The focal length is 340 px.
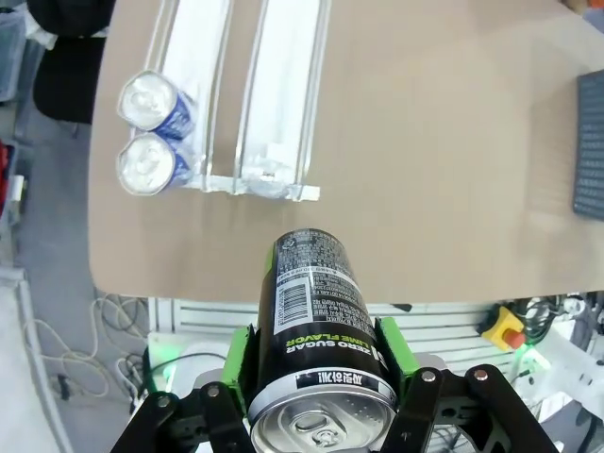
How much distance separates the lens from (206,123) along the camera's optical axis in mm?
391

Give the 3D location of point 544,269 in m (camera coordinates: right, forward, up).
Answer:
(0.441, 0.519, -0.068)

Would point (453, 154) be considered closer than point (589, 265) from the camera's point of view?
Yes

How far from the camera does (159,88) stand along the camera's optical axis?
0.254 meters

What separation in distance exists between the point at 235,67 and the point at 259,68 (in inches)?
1.16

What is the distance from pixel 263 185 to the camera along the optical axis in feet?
1.337

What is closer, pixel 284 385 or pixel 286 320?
pixel 284 385

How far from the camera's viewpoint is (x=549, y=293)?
0.532 meters

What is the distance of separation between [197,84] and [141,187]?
0.182 metres

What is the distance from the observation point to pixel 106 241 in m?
0.404

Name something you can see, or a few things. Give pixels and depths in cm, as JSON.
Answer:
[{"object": "dispenser", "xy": [282, 103], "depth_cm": 40.0}, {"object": "dark can", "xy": [316, 303], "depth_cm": 13.4}]

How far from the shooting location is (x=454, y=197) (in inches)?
18.21

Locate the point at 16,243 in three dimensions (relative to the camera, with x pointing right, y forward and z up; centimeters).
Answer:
(-132.4, 118.6, -5.1)

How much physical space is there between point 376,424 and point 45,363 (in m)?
1.871

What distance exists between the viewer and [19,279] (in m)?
1.195

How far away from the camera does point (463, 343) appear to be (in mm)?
682

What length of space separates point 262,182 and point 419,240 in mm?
232

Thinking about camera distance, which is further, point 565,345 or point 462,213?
point 565,345
